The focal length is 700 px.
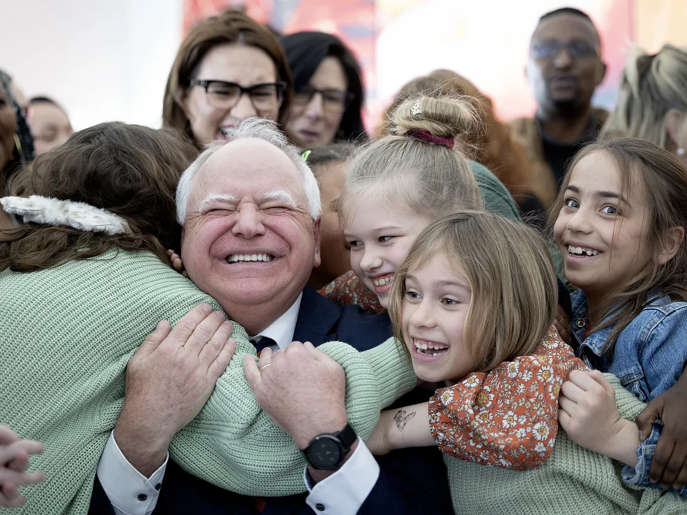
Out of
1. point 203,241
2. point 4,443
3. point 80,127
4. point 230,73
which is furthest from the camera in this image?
point 80,127

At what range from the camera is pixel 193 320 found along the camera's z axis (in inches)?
78.9

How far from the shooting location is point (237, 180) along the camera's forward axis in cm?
220

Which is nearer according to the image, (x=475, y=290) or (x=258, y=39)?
(x=475, y=290)

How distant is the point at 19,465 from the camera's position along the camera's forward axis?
140cm

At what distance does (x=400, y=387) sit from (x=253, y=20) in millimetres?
2157

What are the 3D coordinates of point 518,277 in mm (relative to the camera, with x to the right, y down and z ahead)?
(453, 51, 1811)

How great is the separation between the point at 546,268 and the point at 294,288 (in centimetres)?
78

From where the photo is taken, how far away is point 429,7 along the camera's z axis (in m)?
5.56

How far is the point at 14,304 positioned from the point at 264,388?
70cm

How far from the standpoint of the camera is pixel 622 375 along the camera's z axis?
198cm

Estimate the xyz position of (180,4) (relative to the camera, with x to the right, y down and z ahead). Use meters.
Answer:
(-1.61, -2.49, 6.94)

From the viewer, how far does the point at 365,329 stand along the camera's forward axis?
2.24 meters

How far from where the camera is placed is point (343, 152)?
9.80 ft

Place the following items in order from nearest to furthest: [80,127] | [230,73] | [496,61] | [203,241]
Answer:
1. [203,241]
2. [230,73]
3. [496,61]
4. [80,127]

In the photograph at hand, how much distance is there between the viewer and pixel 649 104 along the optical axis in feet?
11.3

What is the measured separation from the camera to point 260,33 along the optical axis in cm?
328

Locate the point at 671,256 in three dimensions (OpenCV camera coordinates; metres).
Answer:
(1.02, 0.00, 2.17)

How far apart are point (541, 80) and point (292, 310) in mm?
2357

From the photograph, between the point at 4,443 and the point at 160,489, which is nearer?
the point at 4,443

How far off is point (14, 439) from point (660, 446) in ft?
4.87

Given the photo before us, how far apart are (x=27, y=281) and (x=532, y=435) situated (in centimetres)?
138

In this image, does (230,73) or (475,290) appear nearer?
(475,290)
